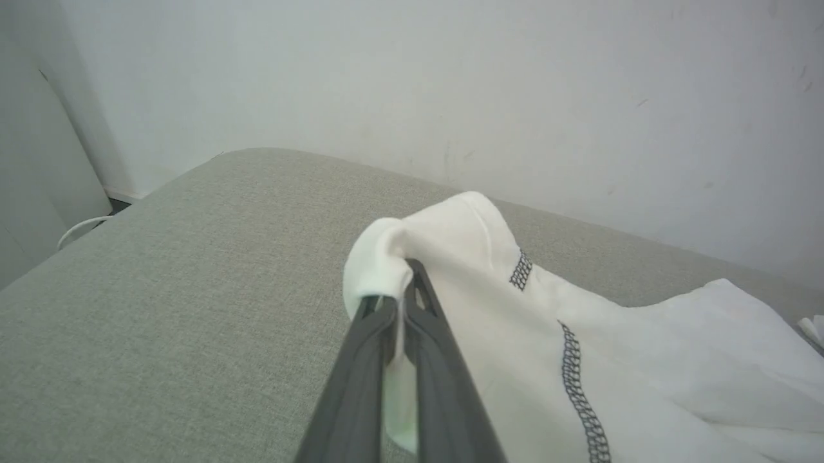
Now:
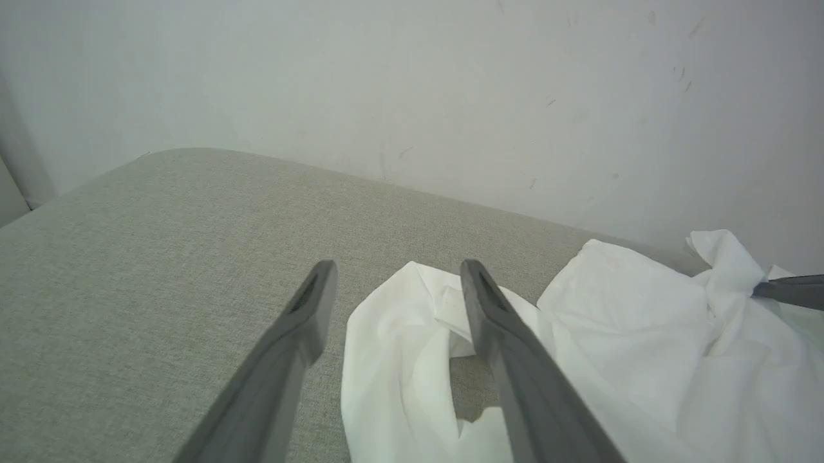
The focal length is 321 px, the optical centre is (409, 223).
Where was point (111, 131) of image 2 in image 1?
[183, 126]
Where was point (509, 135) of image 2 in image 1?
[589, 138]
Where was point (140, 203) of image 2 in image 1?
[222, 210]
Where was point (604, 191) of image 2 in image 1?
[692, 202]
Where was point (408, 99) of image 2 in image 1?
[479, 98]
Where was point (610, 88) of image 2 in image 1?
[712, 88]
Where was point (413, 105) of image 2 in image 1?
[484, 104]
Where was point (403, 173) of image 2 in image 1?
[467, 175]
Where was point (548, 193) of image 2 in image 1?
[627, 201]
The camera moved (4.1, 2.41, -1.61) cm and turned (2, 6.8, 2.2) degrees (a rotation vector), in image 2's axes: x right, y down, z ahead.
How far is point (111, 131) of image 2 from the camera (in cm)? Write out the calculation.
In image 1: (183, 126)
Lens distortion: too large to triangulate
Depth by eye ≈ 58.9 cm
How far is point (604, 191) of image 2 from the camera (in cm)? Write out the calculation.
In image 1: (692, 202)
Lens distortion: too large to triangulate
Depth by eye ≈ 54.8 cm
